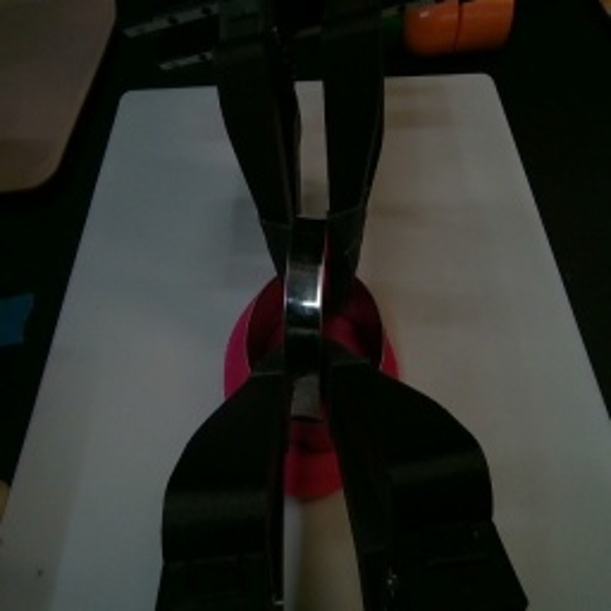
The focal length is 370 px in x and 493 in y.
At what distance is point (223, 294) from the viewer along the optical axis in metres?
0.185

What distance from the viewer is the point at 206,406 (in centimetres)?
16.4

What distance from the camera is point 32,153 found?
0.219 metres

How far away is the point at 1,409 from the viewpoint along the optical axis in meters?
0.165

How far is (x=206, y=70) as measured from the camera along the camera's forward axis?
0.246m

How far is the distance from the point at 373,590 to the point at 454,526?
0.127 feet

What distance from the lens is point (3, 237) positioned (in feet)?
0.652

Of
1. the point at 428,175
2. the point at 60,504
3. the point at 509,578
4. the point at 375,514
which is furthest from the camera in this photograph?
the point at 428,175

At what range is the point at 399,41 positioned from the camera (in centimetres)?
26.0

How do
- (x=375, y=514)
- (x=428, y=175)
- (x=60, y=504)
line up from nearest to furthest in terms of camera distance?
(x=375, y=514)
(x=60, y=504)
(x=428, y=175)

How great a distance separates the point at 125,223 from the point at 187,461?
15.5 centimetres

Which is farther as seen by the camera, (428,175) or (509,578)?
(428,175)

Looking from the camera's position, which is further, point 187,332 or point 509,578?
point 187,332

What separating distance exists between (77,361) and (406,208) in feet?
0.577

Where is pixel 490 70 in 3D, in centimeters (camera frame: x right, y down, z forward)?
(12.5, -12.4, 25.3)

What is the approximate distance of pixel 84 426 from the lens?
6.35 inches

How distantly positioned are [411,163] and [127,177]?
0.164 metres

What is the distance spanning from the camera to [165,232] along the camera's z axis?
19.7cm

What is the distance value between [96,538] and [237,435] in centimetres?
10.1

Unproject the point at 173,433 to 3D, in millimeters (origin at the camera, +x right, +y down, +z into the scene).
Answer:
(-58, 40, 160)

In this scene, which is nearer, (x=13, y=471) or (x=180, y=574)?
(x=180, y=574)

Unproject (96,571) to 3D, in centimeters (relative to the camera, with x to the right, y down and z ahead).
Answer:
(-8.1, 7.5, 14.1)

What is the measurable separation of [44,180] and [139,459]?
0.141m
